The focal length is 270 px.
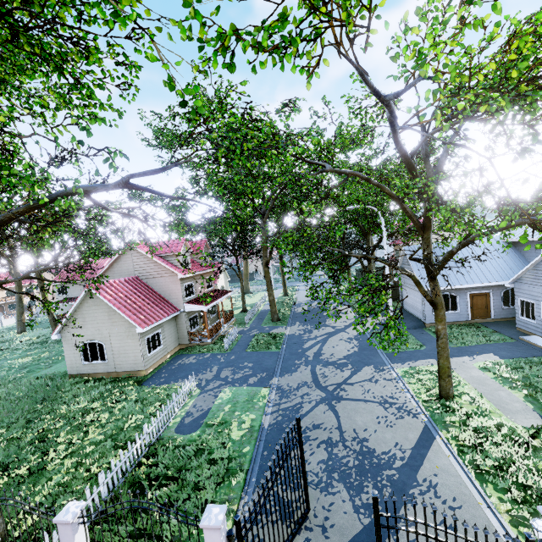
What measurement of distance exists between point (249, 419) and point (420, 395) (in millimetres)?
8161

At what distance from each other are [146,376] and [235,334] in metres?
8.40

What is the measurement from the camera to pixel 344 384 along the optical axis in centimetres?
1474

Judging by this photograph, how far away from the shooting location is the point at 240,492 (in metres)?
8.88

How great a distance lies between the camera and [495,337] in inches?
711

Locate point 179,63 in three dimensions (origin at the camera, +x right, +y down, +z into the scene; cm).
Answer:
(-120, -271, 354)

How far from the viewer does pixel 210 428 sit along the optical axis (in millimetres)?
12297

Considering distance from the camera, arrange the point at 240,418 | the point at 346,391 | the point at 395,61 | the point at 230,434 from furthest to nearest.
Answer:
the point at 346,391 → the point at 240,418 → the point at 230,434 → the point at 395,61

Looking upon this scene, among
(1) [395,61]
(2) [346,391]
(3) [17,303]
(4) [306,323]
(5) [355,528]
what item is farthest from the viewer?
(3) [17,303]

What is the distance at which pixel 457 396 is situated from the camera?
12.4m

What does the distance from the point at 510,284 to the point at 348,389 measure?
557 inches

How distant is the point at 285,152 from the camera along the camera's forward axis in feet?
23.3

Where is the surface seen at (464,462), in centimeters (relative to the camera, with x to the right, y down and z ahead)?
(642, 636, 899)

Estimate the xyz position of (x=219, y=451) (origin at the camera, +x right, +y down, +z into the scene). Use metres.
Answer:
(-2.03, 7.17, 10.74)

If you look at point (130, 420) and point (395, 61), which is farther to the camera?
point (130, 420)

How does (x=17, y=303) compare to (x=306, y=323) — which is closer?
(x=306, y=323)

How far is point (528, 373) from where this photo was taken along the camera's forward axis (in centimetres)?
1322

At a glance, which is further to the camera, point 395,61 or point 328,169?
point 328,169

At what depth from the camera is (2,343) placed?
1268 inches

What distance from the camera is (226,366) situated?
18781mm

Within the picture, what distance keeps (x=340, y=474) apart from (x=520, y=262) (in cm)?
2216

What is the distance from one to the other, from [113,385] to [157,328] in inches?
186

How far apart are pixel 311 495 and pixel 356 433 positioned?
3377 millimetres
